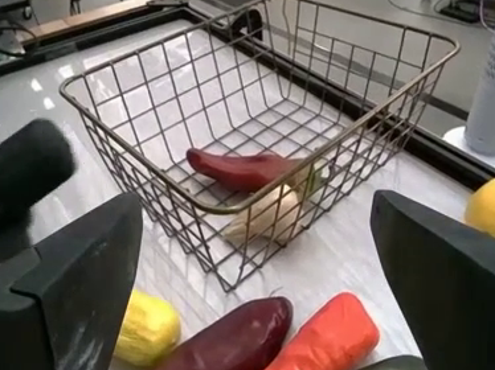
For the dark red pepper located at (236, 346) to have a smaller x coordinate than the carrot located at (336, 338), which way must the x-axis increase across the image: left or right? Right.
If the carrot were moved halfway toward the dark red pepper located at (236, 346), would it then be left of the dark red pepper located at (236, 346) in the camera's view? No.
